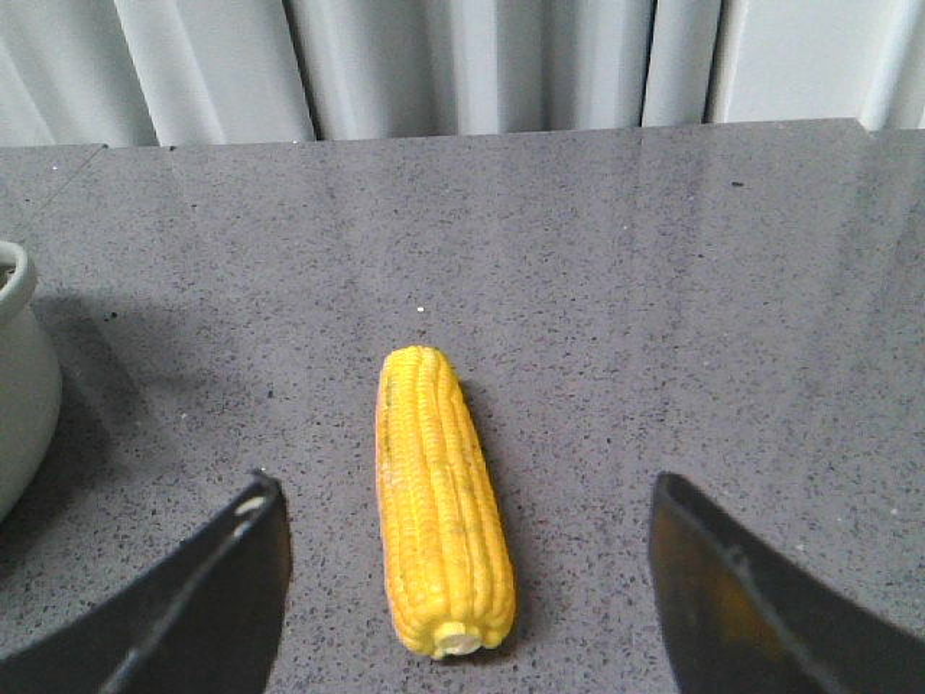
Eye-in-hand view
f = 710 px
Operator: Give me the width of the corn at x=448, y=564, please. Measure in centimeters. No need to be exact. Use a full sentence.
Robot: The estimated width of the corn at x=448, y=564 is 5 cm.
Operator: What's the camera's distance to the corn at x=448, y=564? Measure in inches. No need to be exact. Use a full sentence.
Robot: The corn at x=448, y=564 is at a depth of 10 in.
